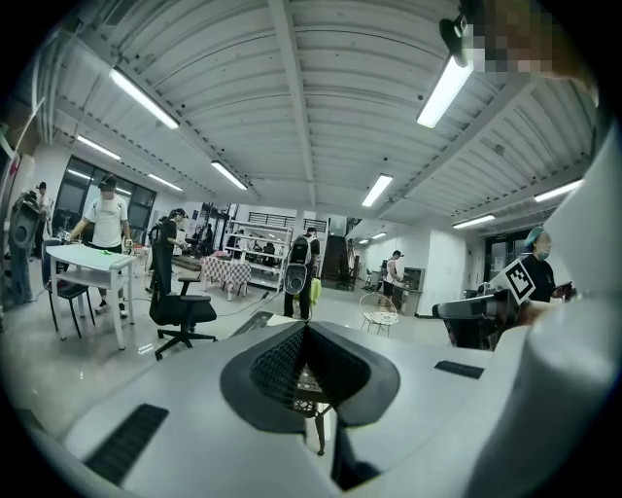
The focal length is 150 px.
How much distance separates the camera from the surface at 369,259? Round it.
approximately 513 centimeters
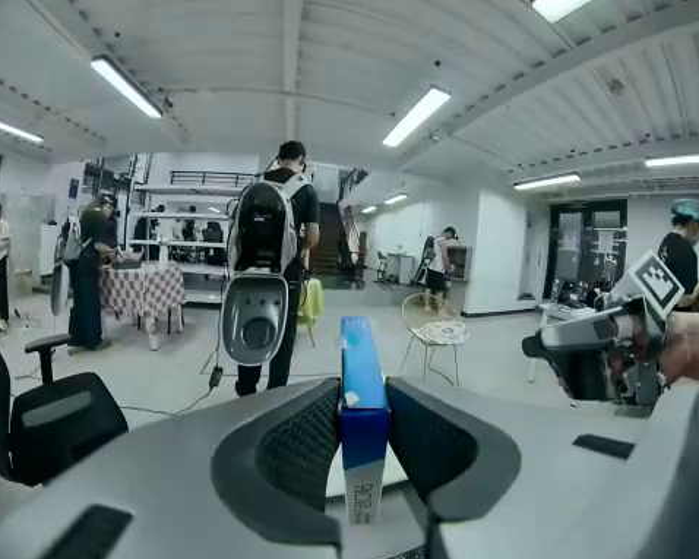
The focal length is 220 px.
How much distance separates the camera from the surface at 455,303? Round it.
approximately 384 centimeters
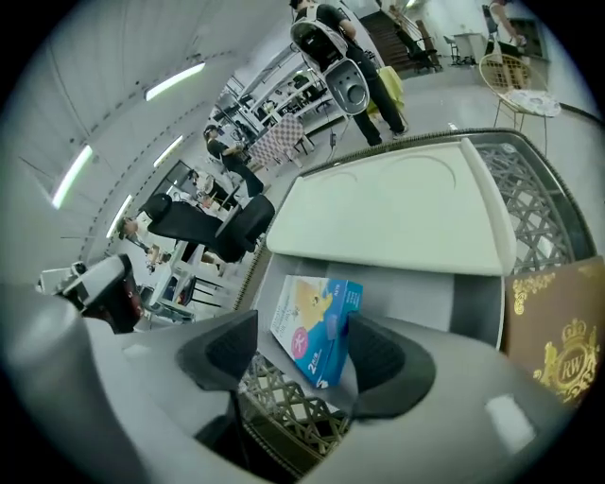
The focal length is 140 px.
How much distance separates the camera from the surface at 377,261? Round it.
approximately 10 centimeters
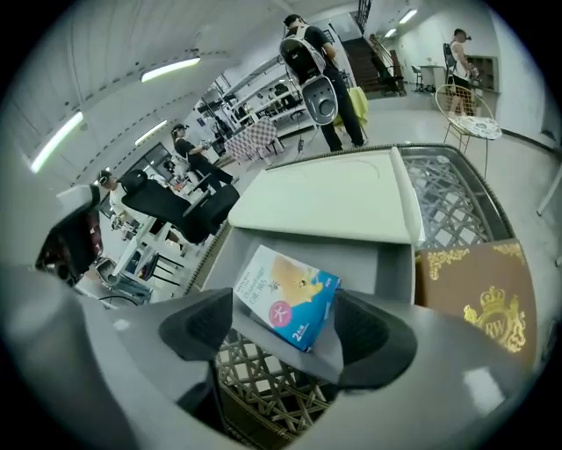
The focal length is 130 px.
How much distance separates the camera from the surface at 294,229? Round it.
approximately 14 centimeters
